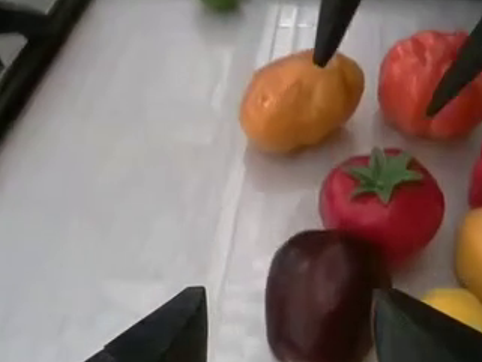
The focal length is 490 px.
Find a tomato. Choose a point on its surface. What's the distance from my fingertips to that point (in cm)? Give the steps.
Where the fingertips would meet: at (290, 312), depth ≈ 11.0 cm
Tomato: at (380, 202), depth ≈ 25.7 cm
Ahead = object depth - fingertip depth = 25.7 - 11.0 = 14.7 cm
Right of the fingertips ≈ 6.1 cm
Down from the fingertips ≈ -3.2 cm
Distance = sqrt(ahead^2 + right^2 + down^2) = sqrt(14.7^2 + 6.1^2 + (-3.2)^2) = 16.2 cm
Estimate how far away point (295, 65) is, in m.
0.318
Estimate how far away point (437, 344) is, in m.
0.077
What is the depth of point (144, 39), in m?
0.435
